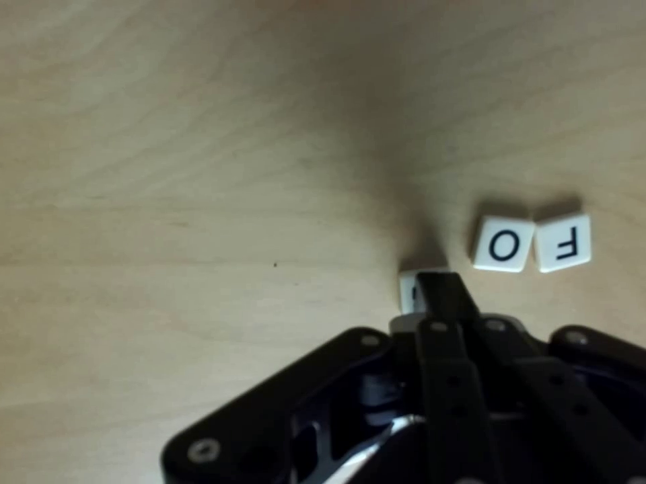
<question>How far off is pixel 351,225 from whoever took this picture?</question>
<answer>16.3 cm.</answer>
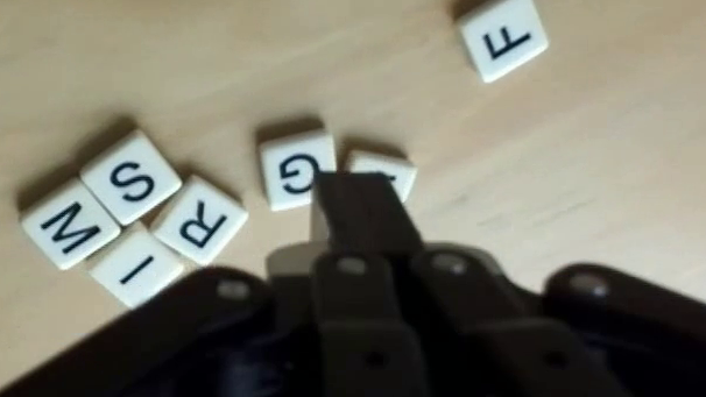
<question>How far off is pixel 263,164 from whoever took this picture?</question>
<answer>21.7 cm.</answer>
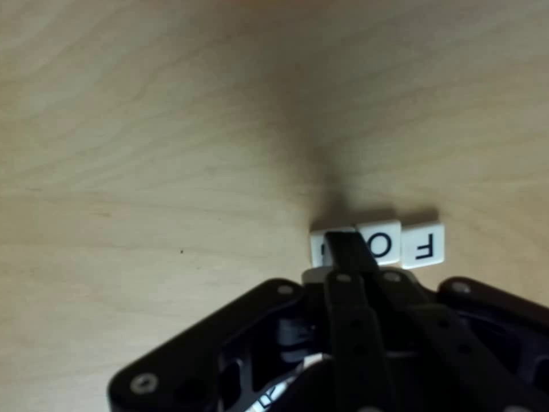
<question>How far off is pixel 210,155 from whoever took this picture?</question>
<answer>15.6 cm.</answer>
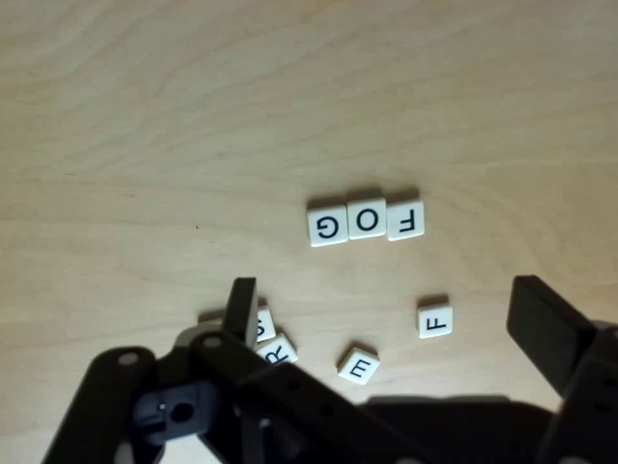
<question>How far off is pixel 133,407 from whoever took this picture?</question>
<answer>9.1 cm.</answer>
